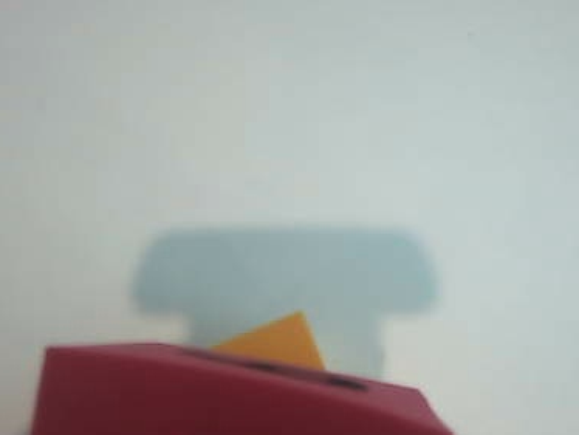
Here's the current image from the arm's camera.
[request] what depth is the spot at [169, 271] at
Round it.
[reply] ~21 cm
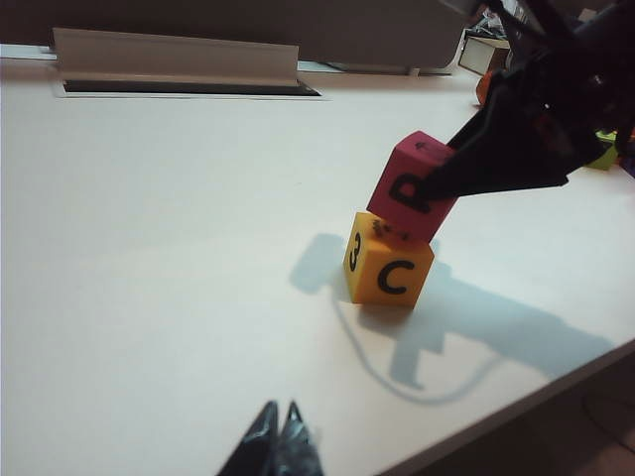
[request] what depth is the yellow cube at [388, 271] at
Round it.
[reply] ~32 cm
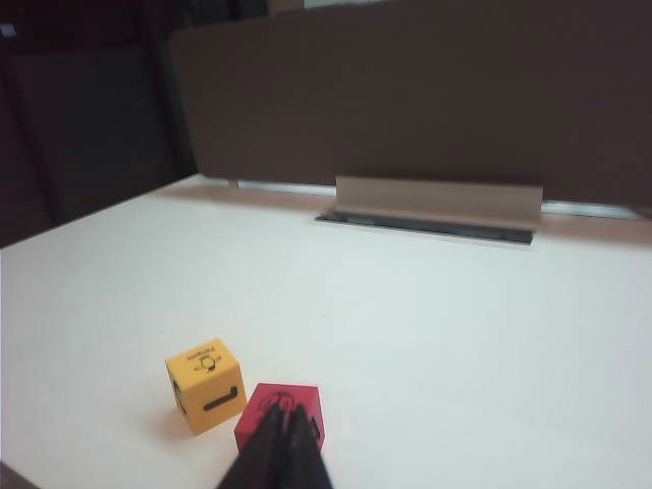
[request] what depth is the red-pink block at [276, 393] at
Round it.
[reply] ~36 cm
